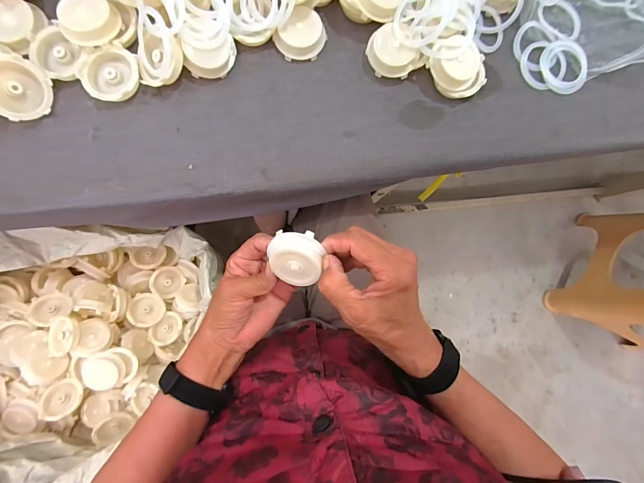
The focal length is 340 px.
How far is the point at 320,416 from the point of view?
27.1 cm

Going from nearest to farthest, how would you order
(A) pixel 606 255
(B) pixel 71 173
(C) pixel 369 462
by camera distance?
(C) pixel 369 462 → (B) pixel 71 173 → (A) pixel 606 255

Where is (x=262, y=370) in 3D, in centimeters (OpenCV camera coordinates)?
(-6.7, 14.5, 37.8)

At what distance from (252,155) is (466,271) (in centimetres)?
93.7

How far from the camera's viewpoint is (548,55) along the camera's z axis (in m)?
0.402

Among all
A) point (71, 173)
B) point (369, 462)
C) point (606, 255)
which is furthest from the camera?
point (606, 255)

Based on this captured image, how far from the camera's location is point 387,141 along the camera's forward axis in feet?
1.263

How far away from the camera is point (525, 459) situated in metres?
0.305

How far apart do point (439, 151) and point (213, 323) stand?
0.311 meters

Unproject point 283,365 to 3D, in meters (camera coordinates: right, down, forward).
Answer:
(-0.043, 0.140, 0.378)

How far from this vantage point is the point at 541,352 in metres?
1.103

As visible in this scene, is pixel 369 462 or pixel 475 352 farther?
pixel 475 352

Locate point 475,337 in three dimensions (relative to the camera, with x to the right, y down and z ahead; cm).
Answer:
(50.3, 31.5, 109.8)

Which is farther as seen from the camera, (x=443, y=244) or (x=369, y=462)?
(x=443, y=244)

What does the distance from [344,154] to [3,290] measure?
0.588 m

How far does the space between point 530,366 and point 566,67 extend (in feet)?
3.298

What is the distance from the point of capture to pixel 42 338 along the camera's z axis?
51.9 cm

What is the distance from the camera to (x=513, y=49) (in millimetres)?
403

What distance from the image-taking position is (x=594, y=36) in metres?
0.415

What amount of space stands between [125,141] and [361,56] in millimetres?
282

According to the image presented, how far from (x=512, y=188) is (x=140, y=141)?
1.103m

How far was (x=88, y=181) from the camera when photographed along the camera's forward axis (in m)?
0.355

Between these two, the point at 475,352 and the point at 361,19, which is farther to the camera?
the point at 475,352
